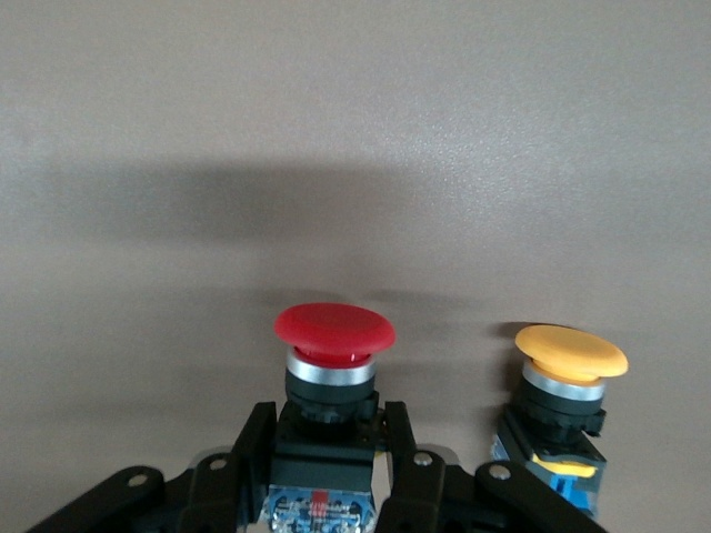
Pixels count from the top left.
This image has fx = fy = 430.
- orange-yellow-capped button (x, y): (567, 383)
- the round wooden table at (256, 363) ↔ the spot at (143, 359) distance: Can't see any round wooden table
